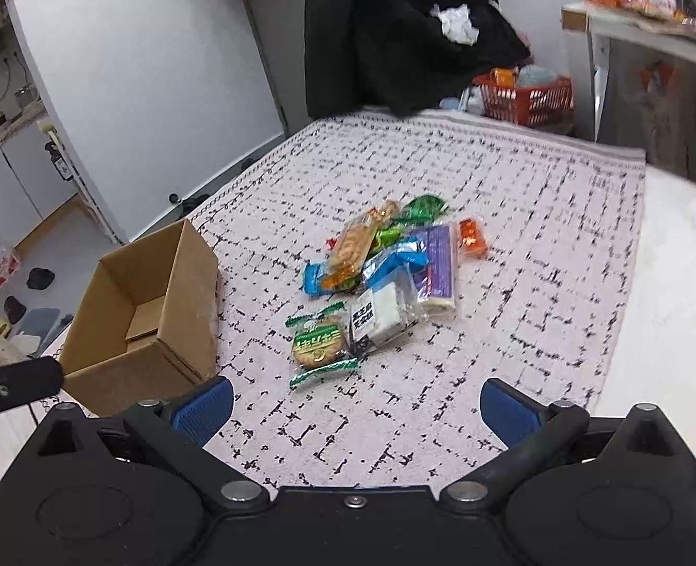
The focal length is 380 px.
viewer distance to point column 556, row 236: 38 centimetres
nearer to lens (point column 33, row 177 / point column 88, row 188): point column 88, row 188
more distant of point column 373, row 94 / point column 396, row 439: point column 373, row 94
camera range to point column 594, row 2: 45 centimetres
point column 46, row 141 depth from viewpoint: 123 centimetres
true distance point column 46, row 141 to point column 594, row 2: 194 centimetres
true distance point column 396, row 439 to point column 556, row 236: 28 centimetres
